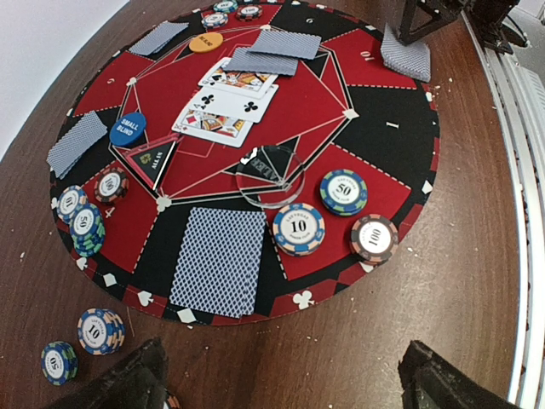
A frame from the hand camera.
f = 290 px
- How far must the arm move sideways so the gripper is aligned with the card at (250, 84)?
- Looks like 3.7 cm left.
- If the gripper moves 10 cm in the direction it points, is it still short of the card at (250, 84), or not?
- yes
- How big is the gap between the gripper tips and the blue button at (129, 128)?
- The fingertips are 29.9 cm from the blue button at (129, 128).
- Quick one: in the hand's frame, is the card at (250, 84) up or down from the tool line, and how far?
- Jog 9.4 cm up.
